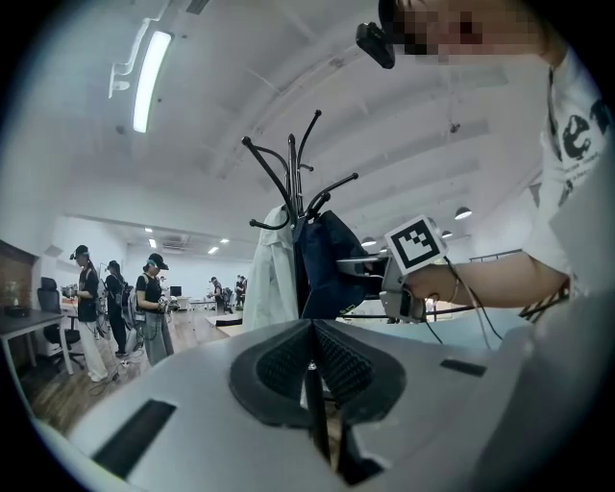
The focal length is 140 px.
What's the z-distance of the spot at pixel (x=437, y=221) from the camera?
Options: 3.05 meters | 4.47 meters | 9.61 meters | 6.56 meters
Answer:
4.47 meters
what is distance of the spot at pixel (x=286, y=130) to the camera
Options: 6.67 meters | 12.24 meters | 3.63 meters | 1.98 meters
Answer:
1.98 meters
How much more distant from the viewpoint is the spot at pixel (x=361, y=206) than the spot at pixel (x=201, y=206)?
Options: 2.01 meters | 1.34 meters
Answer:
2.01 meters
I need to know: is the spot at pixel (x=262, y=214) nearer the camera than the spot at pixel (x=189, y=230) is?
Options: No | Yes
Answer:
No
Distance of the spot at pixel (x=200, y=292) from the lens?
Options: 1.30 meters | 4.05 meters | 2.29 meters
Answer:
4.05 meters
